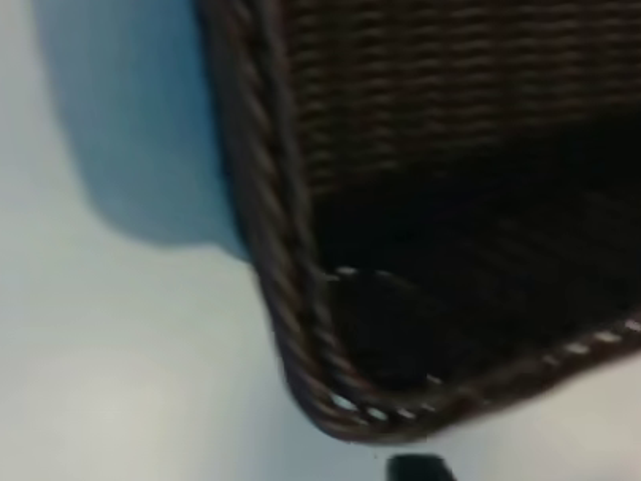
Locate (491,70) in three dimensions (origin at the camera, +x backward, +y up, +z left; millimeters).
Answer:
(-318, 64, -64)

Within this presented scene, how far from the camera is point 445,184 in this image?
0.319 m

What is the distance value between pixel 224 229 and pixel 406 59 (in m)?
0.091

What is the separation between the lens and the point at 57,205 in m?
0.276

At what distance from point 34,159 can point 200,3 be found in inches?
3.07

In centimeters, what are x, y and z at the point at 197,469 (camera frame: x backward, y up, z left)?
(-32.4, -9.1, 4.9)

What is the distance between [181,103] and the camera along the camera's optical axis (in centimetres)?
28.6

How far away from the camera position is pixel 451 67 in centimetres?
30.9

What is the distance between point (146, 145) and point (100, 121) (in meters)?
0.018

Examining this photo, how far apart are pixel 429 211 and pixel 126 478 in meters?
0.154

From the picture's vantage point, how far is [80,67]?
26.9 centimetres

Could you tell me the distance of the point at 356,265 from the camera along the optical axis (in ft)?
1.009

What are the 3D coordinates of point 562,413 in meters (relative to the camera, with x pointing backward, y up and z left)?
(-0.400, -0.082, -0.114)

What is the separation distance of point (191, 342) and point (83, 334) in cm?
4.1

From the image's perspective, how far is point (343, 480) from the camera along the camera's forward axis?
1.162 ft

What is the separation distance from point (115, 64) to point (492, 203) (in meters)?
0.155

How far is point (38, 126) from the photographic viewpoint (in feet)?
0.877

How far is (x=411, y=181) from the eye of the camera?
12.27 inches
